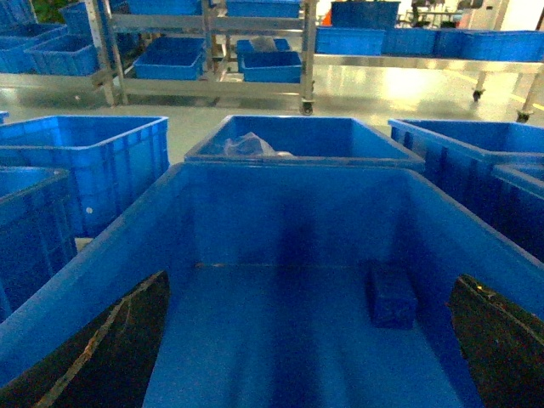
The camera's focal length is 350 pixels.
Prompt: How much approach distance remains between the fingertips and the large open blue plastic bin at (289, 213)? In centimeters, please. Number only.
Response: 35

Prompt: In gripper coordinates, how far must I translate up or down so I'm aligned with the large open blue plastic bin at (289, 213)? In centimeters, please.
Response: 18 down

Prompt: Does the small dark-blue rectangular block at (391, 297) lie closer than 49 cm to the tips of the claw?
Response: Yes.

